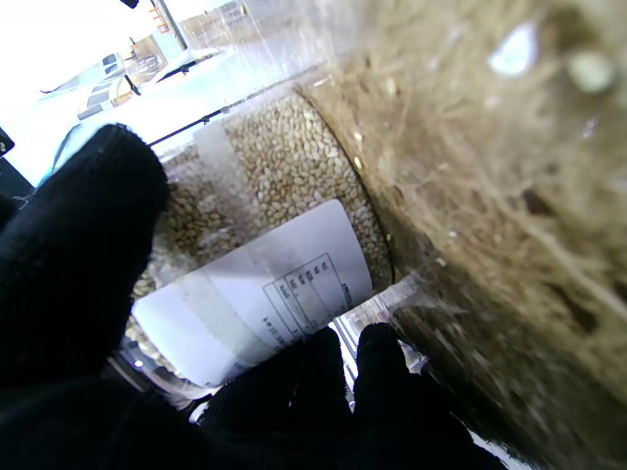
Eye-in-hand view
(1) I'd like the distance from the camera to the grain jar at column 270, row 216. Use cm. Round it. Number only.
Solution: 9
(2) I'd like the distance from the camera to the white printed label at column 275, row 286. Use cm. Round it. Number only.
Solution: 9
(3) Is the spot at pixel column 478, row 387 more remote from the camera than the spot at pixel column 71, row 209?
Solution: Yes.
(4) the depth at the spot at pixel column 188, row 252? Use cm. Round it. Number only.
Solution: 9
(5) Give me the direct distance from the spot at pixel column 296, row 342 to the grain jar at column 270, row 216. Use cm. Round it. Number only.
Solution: 4
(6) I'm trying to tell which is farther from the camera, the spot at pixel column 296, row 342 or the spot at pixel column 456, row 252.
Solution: spot at pixel column 296, row 342
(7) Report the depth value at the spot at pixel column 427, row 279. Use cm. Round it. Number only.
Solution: 9
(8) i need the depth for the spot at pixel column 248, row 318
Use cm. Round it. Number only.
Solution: 9
